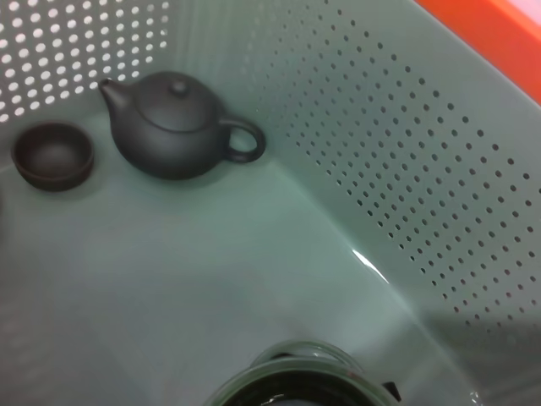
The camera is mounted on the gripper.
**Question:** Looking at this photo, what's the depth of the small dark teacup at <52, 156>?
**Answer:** Approx. 32.6 centimeters

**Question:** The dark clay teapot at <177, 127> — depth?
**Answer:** Approx. 31.9 centimeters

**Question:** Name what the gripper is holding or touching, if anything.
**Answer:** Nothing that can be seen

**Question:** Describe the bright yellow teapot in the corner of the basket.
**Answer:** The teapot in the corner is dark brown or black, not bright yellow.

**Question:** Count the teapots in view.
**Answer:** One teapot

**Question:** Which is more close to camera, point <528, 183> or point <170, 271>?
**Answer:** Point <528, 183>

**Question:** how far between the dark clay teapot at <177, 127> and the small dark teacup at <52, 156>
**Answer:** Approx. 8.2 centimeters

